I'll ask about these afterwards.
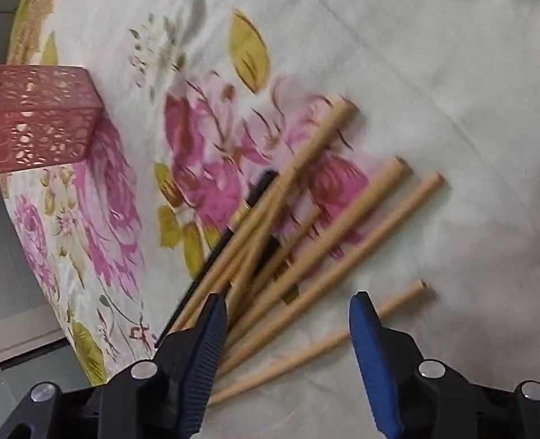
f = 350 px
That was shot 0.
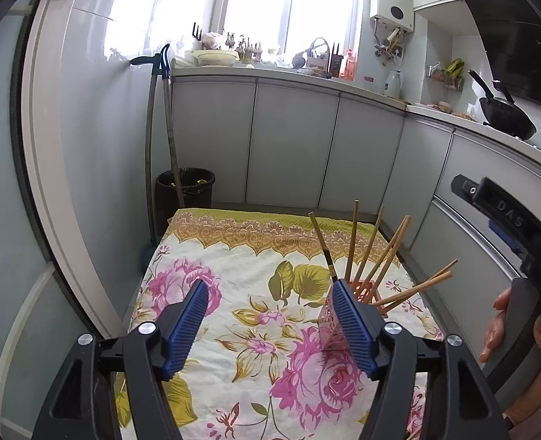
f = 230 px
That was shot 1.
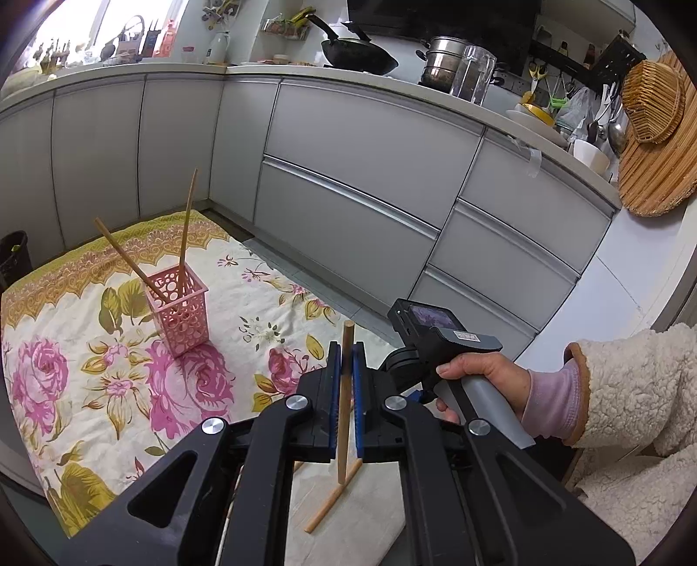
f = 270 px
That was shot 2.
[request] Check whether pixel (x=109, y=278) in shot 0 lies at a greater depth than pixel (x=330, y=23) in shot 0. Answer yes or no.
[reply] yes
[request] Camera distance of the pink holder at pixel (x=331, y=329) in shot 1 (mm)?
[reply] 298 mm
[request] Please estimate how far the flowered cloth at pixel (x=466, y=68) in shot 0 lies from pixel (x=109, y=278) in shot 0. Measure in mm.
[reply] 325 mm
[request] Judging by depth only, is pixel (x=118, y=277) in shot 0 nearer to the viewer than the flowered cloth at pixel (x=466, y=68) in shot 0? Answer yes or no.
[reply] no
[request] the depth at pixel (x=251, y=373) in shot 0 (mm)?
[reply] 212 mm
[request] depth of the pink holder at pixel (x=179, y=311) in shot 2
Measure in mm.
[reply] 284 mm
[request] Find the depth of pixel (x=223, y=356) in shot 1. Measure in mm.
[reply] 291 mm
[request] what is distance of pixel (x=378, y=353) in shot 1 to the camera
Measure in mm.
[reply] 68 mm
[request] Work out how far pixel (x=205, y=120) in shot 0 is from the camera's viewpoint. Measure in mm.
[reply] 196 mm
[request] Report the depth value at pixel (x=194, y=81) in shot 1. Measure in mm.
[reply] 877 mm
